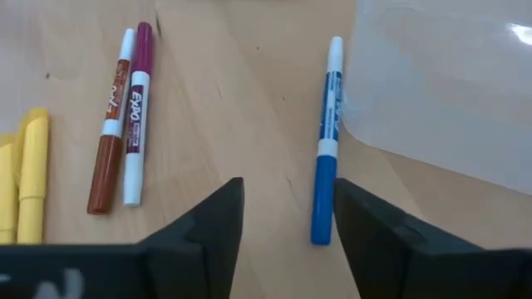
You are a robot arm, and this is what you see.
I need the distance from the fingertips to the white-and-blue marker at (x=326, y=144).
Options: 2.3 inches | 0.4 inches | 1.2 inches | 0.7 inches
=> 2.3 inches
